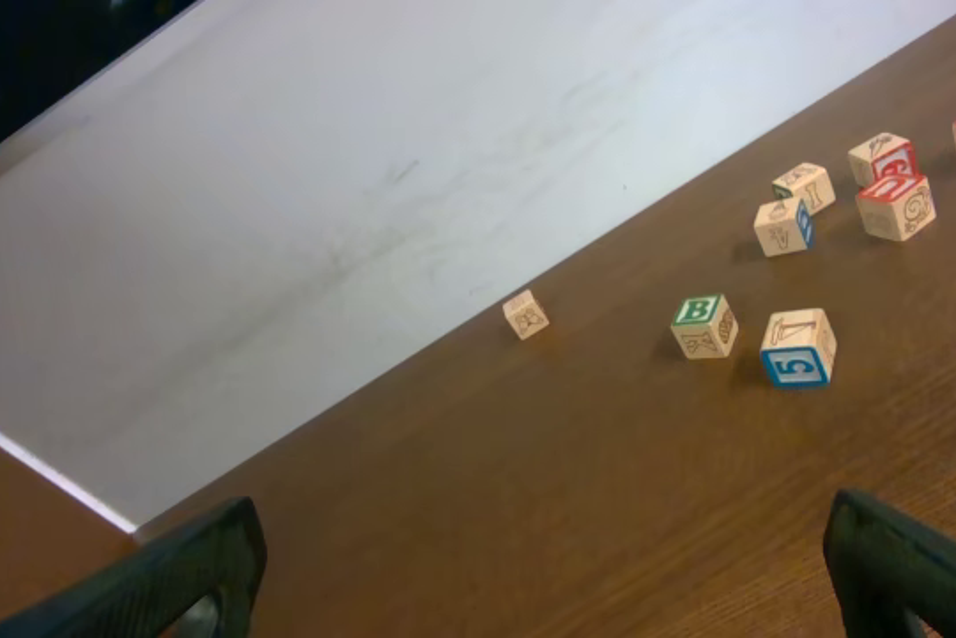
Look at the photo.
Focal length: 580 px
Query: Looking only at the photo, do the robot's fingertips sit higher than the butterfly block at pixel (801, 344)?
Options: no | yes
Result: no
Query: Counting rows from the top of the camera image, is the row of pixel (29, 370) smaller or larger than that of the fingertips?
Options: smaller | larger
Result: smaller
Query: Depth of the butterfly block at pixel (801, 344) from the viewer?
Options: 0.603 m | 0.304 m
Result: 0.304 m
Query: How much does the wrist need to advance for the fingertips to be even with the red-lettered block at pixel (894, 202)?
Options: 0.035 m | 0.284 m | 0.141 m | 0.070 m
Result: 0.284 m
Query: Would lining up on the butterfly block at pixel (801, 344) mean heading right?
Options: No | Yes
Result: Yes
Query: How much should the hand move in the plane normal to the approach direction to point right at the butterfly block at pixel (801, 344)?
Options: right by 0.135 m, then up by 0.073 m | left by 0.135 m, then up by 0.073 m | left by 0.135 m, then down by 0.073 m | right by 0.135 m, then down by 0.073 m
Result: right by 0.135 m, then down by 0.073 m
